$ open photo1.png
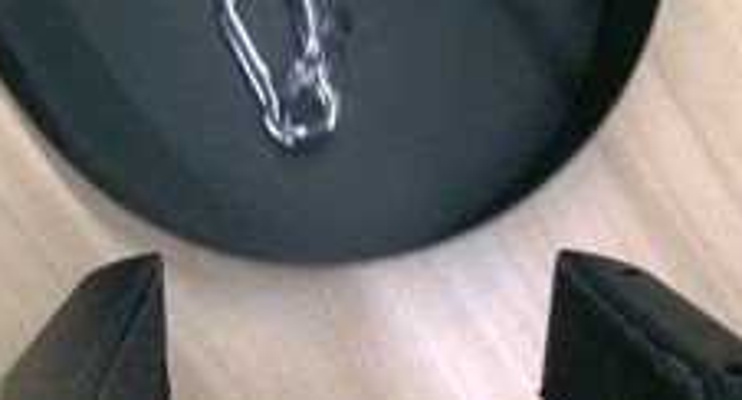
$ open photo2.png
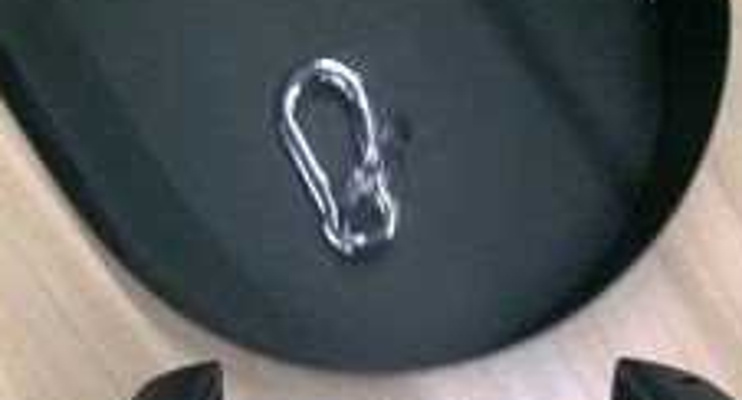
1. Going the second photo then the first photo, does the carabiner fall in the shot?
no
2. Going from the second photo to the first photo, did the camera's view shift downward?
yes
